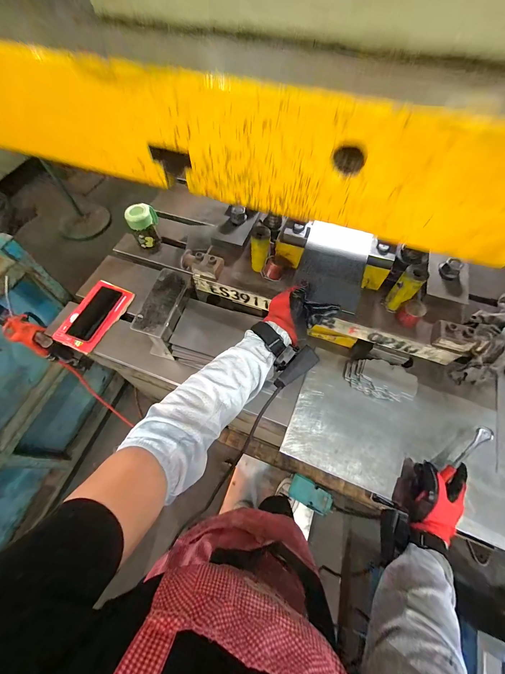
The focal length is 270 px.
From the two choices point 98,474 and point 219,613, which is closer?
point 219,613

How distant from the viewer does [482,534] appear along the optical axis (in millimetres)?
495

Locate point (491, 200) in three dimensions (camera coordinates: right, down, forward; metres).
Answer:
(0.157, -0.090, 0.176)

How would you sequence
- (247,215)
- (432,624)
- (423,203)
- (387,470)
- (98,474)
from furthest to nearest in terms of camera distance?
1. (247,215)
2. (387,470)
3. (432,624)
4. (98,474)
5. (423,203)

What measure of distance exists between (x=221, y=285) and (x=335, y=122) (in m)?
0.458

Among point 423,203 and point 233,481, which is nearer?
point 423,203

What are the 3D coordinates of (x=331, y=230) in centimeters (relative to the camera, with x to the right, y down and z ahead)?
(16.1, -21.8, 55.1)

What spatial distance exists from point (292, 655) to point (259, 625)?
0.095 ft

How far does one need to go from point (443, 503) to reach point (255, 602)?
380mm

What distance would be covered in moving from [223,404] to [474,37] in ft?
1.207

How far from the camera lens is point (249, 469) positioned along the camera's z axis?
4.223 ft

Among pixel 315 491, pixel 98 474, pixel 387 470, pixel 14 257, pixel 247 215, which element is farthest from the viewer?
pixel 315 491

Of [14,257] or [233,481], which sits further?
[233,481]

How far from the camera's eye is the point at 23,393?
1.004 meters

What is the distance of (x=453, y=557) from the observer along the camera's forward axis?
1.344 metres

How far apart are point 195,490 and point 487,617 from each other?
59.43 inches

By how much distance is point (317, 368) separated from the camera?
642 mm

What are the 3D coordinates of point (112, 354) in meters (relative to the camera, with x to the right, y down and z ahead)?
(-0.367, 0.046, 0.704)

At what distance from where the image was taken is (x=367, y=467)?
1.795 ft

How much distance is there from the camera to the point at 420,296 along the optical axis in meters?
0.574

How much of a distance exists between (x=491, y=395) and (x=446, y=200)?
635mm

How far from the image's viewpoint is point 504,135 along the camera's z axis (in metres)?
0.150

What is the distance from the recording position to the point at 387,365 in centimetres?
59.2
